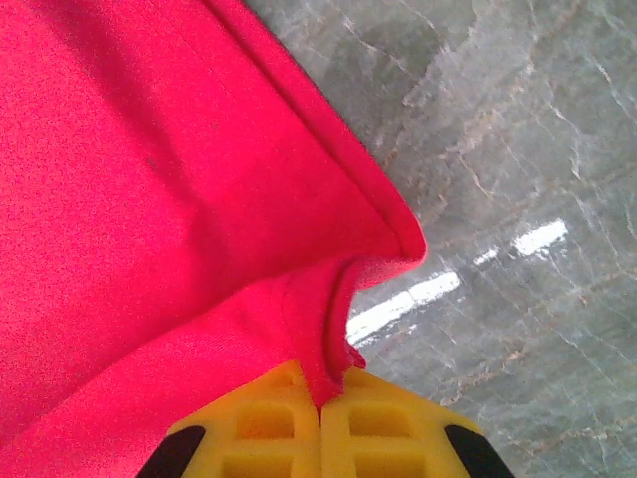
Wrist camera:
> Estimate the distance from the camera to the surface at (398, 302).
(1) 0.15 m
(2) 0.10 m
(1) 0.15 m
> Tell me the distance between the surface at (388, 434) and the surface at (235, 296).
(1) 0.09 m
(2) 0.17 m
(1) 0.09 m
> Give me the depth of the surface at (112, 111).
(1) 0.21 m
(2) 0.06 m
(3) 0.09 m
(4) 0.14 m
(4) 0.14 m
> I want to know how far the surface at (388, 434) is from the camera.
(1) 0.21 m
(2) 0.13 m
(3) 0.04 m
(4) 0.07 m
(4) 0.07 m
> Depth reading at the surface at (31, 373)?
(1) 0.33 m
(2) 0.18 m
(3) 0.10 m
(2) 0.18 m
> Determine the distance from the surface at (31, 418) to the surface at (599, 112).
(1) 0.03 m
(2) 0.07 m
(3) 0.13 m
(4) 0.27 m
(4) 0.27 m
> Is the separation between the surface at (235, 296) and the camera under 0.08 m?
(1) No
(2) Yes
(1) No
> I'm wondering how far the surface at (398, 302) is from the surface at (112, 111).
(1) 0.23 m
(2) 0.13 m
(2) 0.13 m
